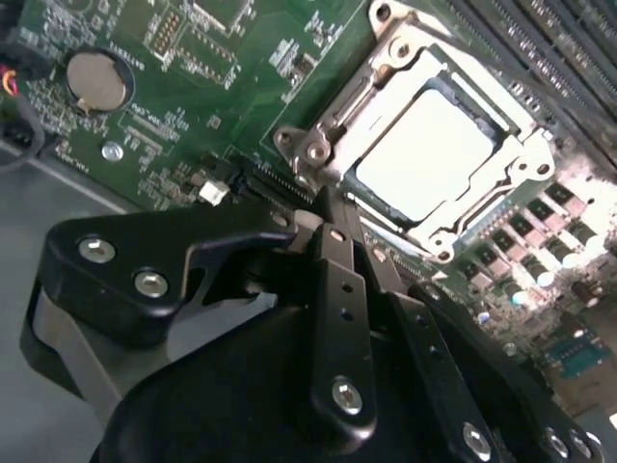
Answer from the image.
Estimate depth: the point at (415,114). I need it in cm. 14.3 cm
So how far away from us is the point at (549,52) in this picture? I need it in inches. 5.4 in
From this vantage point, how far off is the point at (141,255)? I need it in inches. 3.0 in
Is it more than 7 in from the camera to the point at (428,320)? No
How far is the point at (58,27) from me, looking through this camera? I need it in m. 0.132 m
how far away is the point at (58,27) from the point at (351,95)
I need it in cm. 10.6 cm
